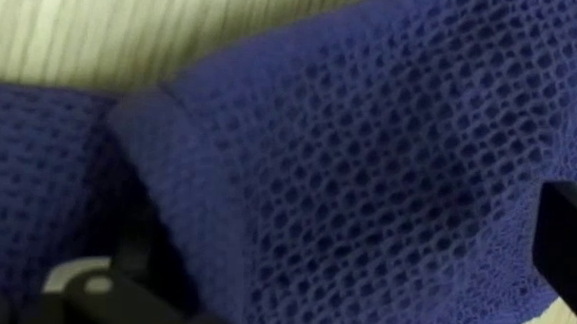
Which is more close to camera, the surface at x=282, y=318 or the surface at x=245, y=27?
Of the surface at x=282, y=318 and the surface at x=245, y=27, the one in front from the camera's view is the surface at x=282, y=318.
Say the depth of the surface at x=400, y=300.
In this image, the depth of the surface at x=400, y=300 is roughly 17.2 centimetres.
What distance is the surface at x=154, y=97 from the camera at?
Seen from the camera, the surface at x=154, y=97 lies at a depth of 15.0 centimetres.
At what distance from the camera does the surface at x=9, y=2 appear?
Looking through the camera, the surface at x=9, y=2 is about 14.9 centimetres away.
Tell me the distance between the camera and the surface at x=11, y=50.
The surface at x=11, y=50 appears at a camera distance of 15.3 centimetres.
